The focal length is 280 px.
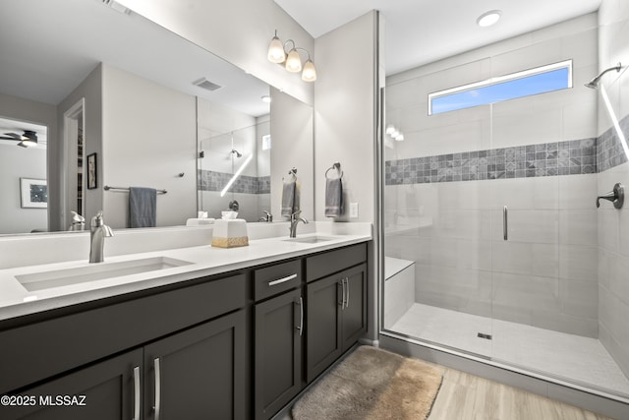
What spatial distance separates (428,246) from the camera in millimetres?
2574

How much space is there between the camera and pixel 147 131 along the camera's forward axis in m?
1.42

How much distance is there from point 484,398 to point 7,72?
2659 mm

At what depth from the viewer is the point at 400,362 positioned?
1.88 metres

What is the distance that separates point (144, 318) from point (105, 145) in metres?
0.90

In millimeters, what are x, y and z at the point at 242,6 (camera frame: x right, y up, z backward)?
(-493, 1388, -1891)

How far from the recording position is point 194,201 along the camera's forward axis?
1645 mm

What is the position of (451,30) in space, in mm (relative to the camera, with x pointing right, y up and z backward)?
(1182, 1541, -2389)

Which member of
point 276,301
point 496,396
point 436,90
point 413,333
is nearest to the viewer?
point 276,301

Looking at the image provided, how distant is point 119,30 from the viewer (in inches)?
51.9

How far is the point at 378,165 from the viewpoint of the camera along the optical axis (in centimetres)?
221

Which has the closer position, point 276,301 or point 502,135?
point 276,301

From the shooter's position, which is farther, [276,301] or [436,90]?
[436,90]

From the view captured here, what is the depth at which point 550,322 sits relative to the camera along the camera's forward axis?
6.75ft

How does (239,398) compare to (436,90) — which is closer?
(239,398)

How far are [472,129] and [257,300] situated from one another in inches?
87.8

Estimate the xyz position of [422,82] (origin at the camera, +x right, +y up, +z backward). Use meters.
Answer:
(1.03, 1.22, -2.66)

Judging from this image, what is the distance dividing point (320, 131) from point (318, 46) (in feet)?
2.59

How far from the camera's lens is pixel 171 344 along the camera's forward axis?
0.87 metres

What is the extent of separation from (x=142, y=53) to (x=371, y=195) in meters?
1.68

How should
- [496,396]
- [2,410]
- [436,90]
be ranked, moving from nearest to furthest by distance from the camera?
[2,410], [496,396], [436,90]

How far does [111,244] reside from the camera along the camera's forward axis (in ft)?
4.17

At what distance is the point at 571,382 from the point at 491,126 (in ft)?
5.77
